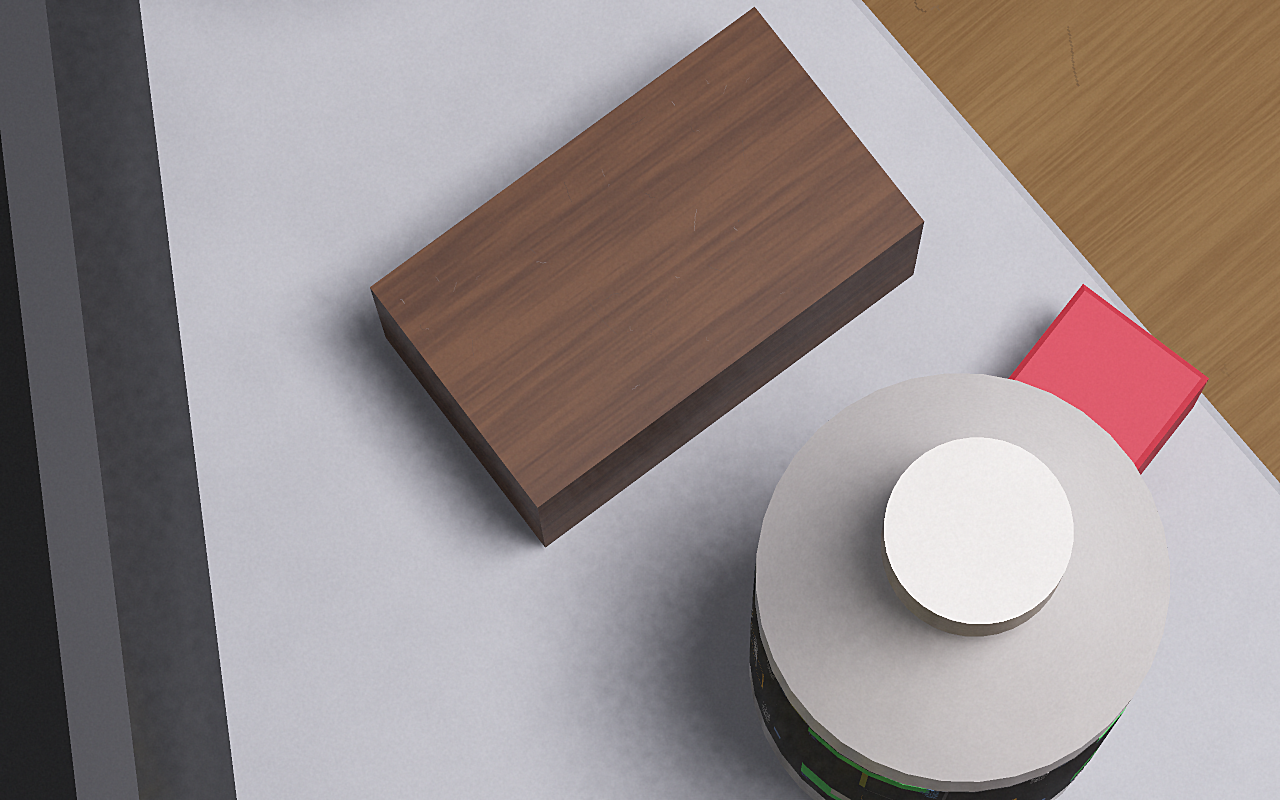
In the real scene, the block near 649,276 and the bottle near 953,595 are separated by 5 in, point to point.
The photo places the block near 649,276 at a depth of 32 in.
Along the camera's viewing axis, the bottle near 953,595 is 28 in out.
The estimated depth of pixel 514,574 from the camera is 34 in.
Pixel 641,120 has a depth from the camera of 33 in.
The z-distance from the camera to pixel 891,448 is 29 in.
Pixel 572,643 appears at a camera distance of 33 in.
